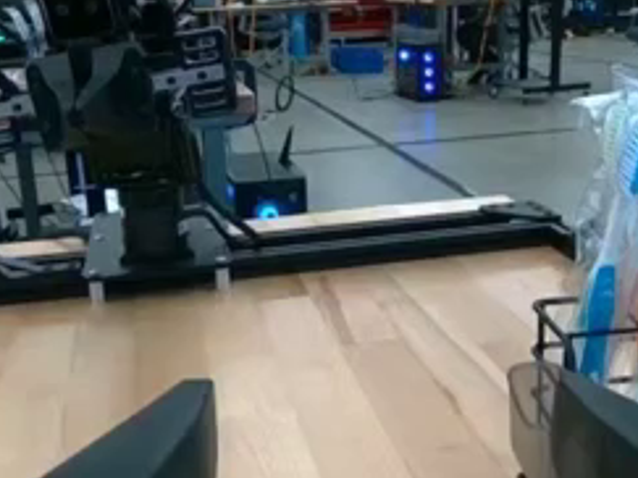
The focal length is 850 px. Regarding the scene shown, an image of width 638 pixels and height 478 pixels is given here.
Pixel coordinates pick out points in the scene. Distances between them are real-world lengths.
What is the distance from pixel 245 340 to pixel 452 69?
17.078 feet

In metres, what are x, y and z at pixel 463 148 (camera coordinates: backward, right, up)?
(-4.571, 0.771, 0.480)

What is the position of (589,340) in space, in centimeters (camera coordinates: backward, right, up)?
(-35.2, 11.2, -4.2)

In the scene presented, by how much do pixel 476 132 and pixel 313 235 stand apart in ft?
13.819

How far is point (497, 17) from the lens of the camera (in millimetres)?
5466

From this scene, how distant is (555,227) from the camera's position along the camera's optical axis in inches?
31.53

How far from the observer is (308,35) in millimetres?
5526

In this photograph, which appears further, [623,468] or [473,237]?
[473,237]

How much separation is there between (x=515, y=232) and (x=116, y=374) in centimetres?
40.5

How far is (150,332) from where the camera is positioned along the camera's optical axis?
64.8 cm

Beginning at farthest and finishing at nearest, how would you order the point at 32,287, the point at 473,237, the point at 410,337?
the point at 473,237, the point at 32,287, the point at 410,337

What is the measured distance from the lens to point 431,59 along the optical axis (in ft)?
17.849

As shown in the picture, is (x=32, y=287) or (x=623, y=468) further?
(x=32, y=287)

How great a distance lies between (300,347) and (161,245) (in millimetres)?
193

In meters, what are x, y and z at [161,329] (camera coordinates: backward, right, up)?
(-0.653, -0.121, -0.070)

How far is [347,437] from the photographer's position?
0.487m

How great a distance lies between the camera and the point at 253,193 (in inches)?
104.08

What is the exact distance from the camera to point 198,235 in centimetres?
77.5

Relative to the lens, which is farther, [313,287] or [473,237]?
[473,237]

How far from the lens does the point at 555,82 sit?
17.708ft

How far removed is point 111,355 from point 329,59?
197.45 inches

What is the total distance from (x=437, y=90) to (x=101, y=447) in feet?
18.170

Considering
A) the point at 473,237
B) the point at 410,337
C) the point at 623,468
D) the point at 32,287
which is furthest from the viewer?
the point at 473,237
